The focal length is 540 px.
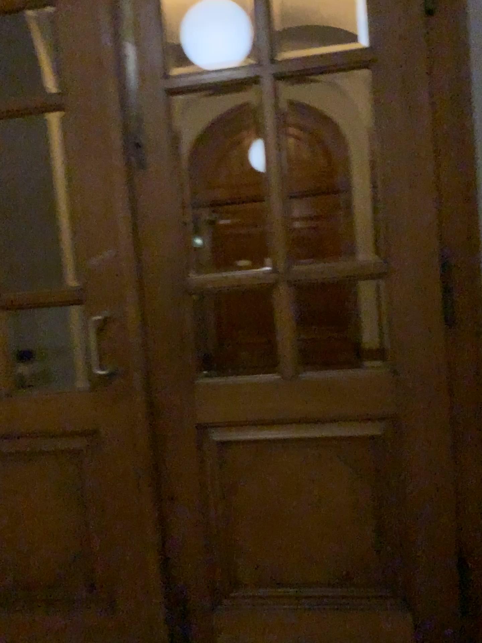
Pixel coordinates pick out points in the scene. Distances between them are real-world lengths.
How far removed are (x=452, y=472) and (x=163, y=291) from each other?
3.87ft

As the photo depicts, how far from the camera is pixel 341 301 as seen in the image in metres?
1.88

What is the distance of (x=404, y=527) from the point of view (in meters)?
1.88

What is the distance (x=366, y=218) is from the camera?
1.81m

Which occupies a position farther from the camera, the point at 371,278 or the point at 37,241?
the point at 37,241

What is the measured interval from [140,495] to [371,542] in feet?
2.77

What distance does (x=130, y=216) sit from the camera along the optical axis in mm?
1938

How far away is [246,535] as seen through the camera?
1.97m

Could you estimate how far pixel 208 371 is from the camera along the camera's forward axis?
2.00 metres

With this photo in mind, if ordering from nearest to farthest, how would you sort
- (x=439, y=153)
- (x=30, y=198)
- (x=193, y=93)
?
1. (x=439, y=153)
2. (x=193, y=93)
3. (x=30, y=198)

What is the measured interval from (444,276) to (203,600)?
1455mm

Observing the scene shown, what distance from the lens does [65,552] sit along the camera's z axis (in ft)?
6.72

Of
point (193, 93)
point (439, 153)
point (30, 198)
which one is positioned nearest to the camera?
point (439, 153)

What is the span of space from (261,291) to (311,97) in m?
0.69

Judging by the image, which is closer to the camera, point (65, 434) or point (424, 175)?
point (424, 175)

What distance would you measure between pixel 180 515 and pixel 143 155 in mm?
1301

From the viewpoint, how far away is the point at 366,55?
1.76 m

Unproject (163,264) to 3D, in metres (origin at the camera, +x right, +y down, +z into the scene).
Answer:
(-0.27, -0.18, 1.91)

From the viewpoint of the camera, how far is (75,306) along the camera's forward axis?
6.33 ft

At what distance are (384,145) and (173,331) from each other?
3.17 feet

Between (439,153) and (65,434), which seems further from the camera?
(65,434)

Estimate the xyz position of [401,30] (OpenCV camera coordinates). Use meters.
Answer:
(0.53, -0.93, 1.75)

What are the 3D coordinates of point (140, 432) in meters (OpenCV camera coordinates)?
(-0.36, 0.43, 1.96)
